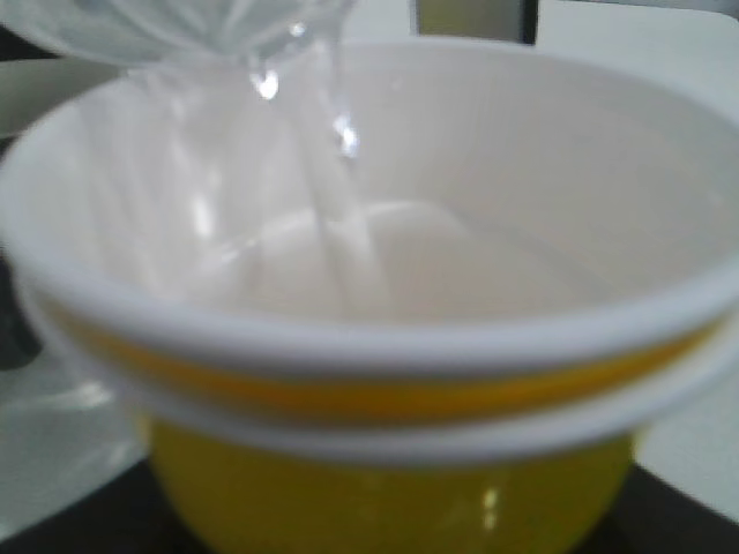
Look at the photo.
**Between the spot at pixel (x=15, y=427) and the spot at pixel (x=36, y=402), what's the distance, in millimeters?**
It comes to 10 millimeters.

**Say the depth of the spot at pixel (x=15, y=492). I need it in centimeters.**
Looks like 16.9 centimeters.

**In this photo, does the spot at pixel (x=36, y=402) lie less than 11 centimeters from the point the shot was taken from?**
No.

